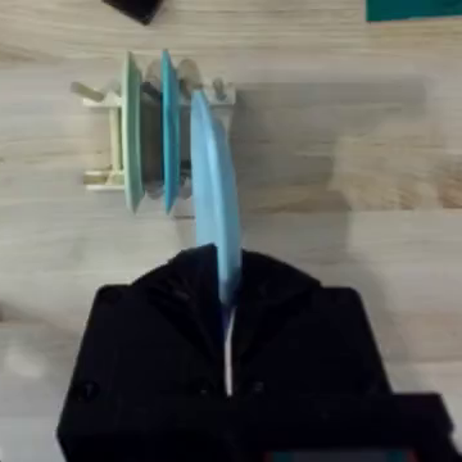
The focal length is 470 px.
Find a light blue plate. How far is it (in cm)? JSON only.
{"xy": [170, 75], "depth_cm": 30.0}
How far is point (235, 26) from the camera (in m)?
0.392
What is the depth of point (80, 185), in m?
0.411
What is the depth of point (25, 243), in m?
0.418
